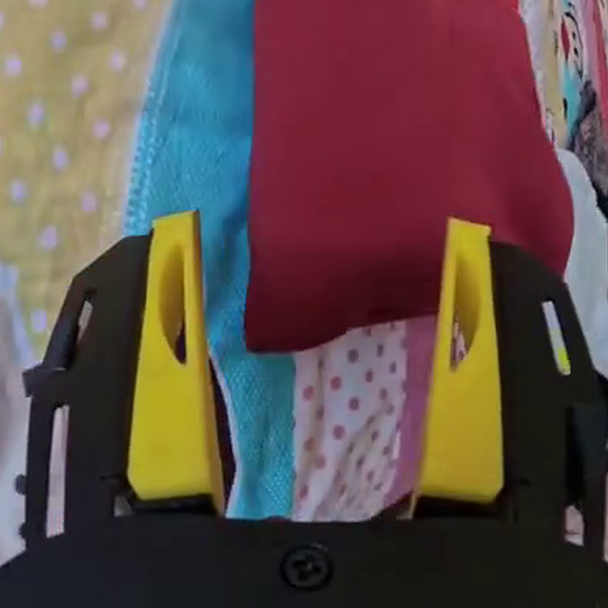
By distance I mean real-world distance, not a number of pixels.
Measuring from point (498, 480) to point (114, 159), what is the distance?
0.172m

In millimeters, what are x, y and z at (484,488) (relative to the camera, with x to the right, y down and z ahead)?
(29, 32, 67)

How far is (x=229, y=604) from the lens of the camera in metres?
0.049

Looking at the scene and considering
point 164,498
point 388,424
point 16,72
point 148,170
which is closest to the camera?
point 164,498

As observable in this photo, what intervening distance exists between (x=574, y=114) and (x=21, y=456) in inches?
34.98

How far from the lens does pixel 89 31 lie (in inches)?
5.73

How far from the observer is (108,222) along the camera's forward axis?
168 mm

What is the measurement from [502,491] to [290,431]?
19.5 cm

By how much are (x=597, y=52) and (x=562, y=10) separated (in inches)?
12.62

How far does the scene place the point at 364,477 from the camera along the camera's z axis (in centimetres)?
31.2

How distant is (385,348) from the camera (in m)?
0.310

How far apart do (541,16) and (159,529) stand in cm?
77.6

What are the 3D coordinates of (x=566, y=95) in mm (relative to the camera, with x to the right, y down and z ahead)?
(467, -351, 626)

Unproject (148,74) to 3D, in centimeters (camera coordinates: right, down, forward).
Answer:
(-7.0, -9.8, 16.8)

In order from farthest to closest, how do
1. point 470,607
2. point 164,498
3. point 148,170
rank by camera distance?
point 148,170
point 164,498
point 470,607

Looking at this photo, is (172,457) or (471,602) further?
(172,457)

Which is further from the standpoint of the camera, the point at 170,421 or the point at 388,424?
the point at 388,424

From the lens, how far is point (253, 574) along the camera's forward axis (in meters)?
0.052

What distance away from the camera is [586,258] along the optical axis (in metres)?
0.441

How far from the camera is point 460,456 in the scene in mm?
71

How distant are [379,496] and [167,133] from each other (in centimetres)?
29.7

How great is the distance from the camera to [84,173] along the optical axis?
0.158 metres

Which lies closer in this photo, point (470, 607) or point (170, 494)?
point (470, 607)
